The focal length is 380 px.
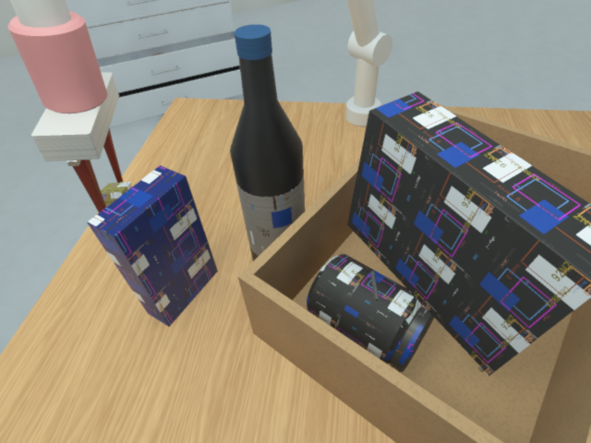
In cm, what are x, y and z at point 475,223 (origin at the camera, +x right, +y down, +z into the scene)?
(13.1, 0.2, 27.4)

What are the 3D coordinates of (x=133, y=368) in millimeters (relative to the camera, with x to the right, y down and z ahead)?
(-184, 168, 427)

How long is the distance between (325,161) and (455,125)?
0.37m

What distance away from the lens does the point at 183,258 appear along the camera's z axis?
43.5cm

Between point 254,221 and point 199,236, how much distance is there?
0.07m

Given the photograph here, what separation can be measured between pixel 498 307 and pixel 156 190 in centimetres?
32.1

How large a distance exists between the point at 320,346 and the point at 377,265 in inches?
7.81

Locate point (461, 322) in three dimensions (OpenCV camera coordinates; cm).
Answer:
(14.8, 9.0, 33.5)

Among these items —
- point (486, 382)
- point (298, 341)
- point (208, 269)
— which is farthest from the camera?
point (208, 269)

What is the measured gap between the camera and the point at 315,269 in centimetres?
49.2

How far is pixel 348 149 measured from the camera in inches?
27.01

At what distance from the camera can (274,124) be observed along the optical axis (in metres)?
0.35

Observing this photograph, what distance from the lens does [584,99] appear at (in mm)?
2002

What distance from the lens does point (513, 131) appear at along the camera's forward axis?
1.646 ft

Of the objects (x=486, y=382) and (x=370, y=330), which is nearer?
(x=370, y=330)

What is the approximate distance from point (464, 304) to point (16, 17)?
0.46 m

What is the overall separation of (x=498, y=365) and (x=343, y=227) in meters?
0.25

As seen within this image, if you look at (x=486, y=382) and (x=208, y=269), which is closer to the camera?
(x=486, y=382)

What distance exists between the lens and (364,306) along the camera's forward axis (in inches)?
14.90

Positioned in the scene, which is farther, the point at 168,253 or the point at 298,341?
the point at 168,253

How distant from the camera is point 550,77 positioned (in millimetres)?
2169

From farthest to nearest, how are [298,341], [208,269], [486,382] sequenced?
1. [208,269]
2. [486,382]
3. [298,341]

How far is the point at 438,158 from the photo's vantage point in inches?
11.10
